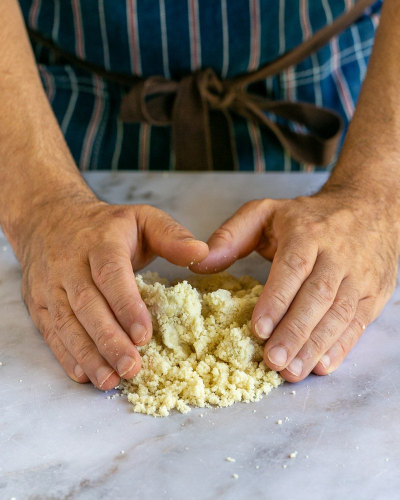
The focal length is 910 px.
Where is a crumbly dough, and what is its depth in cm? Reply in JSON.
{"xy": [199, 345], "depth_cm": 73.0}
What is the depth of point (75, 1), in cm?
101.0
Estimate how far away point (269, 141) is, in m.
1.07
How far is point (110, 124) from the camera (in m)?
1.08
